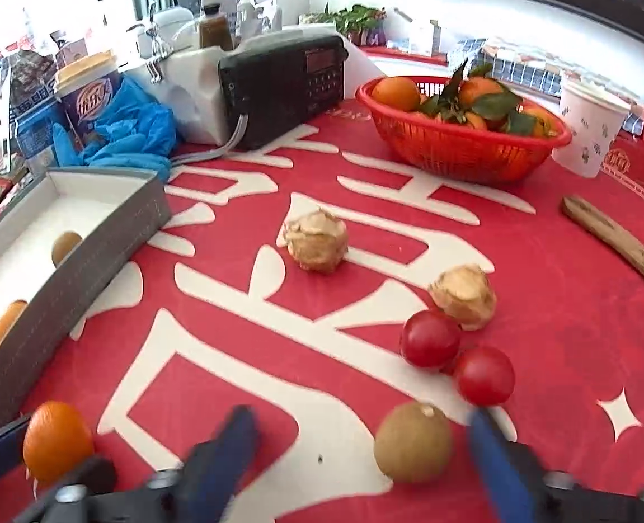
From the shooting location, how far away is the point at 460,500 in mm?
88

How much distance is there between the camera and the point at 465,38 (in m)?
1.34

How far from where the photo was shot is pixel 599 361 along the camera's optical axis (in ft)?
0.39

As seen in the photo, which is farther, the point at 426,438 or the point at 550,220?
the point at 550,220

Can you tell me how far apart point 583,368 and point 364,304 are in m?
0.11

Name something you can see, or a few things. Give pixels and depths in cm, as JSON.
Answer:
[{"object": "longan", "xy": [413, 442], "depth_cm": 8.7}]

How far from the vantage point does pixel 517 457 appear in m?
0.07

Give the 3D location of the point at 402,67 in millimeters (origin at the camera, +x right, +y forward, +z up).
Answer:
(341, 1411, 925)

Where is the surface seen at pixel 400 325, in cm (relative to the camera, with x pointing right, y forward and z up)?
(3.4, 14.5, -2.8)

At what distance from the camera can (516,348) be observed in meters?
0.13

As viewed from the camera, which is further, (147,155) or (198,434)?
(147,155)

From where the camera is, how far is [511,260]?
17.0cm

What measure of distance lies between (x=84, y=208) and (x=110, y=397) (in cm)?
20.8

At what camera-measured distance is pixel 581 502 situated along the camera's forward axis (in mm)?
46

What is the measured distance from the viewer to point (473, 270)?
0.14 metres

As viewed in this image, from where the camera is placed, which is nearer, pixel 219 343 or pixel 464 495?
pixel 464 495

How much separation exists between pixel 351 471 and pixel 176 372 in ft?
0.28

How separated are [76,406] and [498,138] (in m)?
0.27
